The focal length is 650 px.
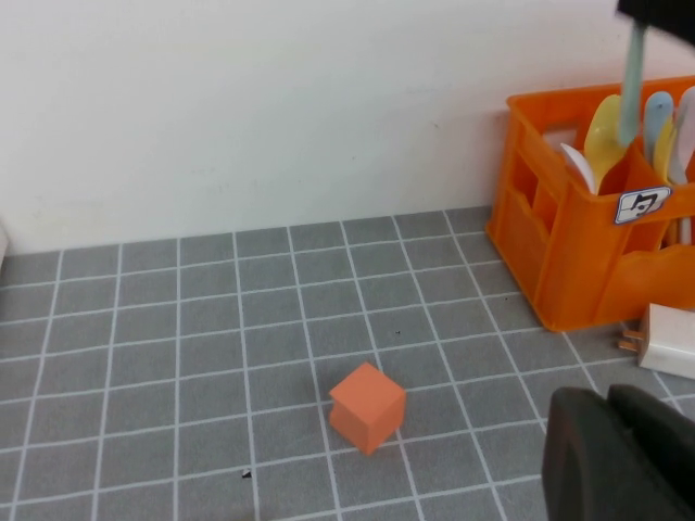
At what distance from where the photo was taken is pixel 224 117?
1.762 ft

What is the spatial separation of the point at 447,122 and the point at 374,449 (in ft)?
0.95

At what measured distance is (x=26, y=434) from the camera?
0.45 m

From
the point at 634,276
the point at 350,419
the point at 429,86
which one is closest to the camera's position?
the point at 350,419

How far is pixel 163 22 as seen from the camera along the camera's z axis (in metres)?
0.48

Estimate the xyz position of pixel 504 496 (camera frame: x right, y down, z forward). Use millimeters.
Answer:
(102, 144, 419)

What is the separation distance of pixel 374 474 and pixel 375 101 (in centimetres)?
29.9

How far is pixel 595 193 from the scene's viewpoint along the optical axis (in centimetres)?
43.3

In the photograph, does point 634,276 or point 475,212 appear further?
point 475,212

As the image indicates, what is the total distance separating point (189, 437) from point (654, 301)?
0.36 m

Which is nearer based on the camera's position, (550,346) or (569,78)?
(550,346)

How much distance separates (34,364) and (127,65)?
23.6 cm

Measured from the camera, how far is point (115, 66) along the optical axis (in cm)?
49.6

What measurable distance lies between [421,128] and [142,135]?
235mm

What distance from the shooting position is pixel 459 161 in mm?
604

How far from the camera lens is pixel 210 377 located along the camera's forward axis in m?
0.49

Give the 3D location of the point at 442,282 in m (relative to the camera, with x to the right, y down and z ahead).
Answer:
(0.085, 0.012, 0.565)

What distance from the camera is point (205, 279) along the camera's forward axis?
568 mm

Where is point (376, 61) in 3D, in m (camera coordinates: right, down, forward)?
(0.026, -0.166, 0.525)

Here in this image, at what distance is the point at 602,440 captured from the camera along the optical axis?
0.09 m

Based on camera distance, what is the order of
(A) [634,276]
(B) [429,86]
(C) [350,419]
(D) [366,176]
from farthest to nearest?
(D) [366,176], (B) [429,86], (A) [634,276], (C) [350,419]

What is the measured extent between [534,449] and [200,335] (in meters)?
0.26

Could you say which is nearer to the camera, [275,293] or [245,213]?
[275,293]
